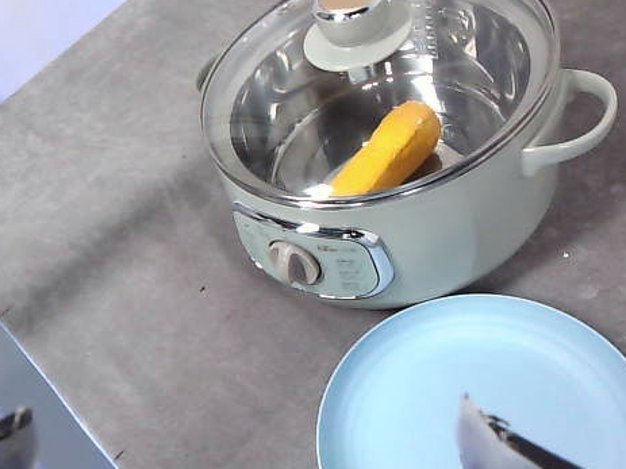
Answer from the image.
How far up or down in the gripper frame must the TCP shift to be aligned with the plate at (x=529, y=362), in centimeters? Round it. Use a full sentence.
The TCP, moving up or down in the end effector's frame to center on the plate at (x=529, y=362), needs to go 11 centimeters down.
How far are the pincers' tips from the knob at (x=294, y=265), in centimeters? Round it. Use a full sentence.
The knob at (x=294, y=265) is located 28 centimeters from the end effector's fingertips.
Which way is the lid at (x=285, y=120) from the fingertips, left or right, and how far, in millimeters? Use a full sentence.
Measured left/right from the fingertips, the lid at (x=285, y=120) sits 28 millimeters to the right.
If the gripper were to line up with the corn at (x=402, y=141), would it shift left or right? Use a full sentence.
Compared with the jaws, the corn at (x=402, y=141) is off to the right.
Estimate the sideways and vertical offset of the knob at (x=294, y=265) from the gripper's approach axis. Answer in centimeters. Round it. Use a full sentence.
In the gripper's frame, pointing the fingers straight at the knob at (x=294, y=265) calls for a shift of 3 centimeters to the right and 5 centimeters down.
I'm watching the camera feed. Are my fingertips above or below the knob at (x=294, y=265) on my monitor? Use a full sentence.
The fingertips appear below the knob at (x=294, y=265) in the photo.
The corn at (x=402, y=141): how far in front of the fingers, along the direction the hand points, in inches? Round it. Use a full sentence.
The gripper's remaining advance to be level with the corn at (x=402, y=141) is 13 inches.
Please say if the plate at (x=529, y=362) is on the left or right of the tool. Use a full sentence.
In the photo, the plate at (x=529, y=362) is found to the right of the gripper.
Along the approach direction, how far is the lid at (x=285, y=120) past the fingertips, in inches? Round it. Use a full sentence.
In the gripper's forward direction, the gap from the tips to the lid at (x=285, y=120) measures 16 inches.
